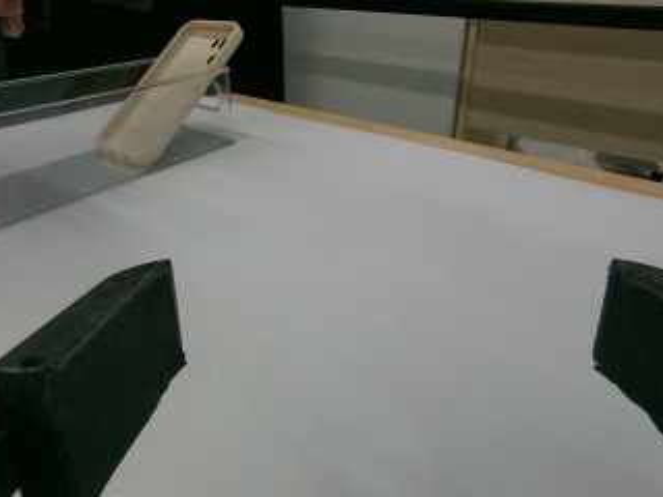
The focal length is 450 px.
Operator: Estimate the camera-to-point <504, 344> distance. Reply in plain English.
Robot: About 21.6 centimetres from the camera.
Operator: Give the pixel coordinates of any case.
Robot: <168, 94>
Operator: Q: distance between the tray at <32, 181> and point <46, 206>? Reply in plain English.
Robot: 2.1 centimetres
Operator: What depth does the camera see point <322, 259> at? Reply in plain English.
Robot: I'd say 28.2 centimetres.
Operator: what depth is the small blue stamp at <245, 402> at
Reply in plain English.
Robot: I'd need a view that shows the small blue stamp, and this one doesn't.
